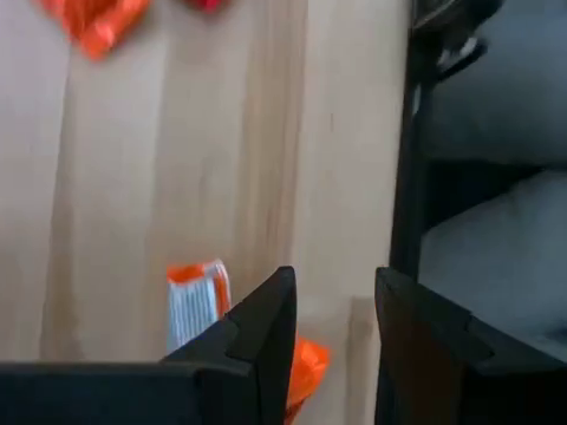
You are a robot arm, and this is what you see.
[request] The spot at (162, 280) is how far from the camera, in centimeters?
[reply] 21.0
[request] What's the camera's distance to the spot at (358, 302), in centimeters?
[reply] 23.3
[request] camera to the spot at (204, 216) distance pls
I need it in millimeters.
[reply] 214
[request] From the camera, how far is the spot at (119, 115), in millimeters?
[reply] 205
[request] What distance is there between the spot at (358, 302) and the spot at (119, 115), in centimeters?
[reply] 17.2
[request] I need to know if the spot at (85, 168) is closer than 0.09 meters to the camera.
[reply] No
